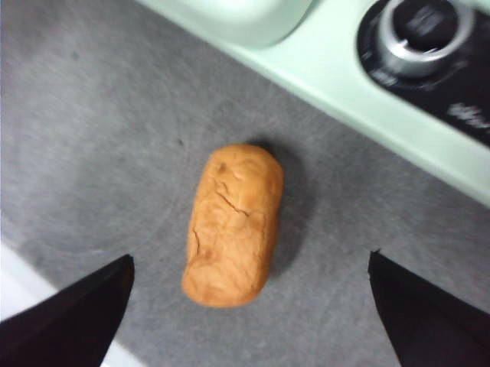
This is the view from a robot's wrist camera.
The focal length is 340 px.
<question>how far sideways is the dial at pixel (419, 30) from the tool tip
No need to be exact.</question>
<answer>right 7 centimeters</answer>
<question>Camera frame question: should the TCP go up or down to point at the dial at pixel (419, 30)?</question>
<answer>up</answer>
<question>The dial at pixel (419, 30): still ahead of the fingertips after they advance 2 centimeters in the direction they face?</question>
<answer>yes</answer>
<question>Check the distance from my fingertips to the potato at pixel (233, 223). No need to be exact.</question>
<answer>6 centimeters</answer>
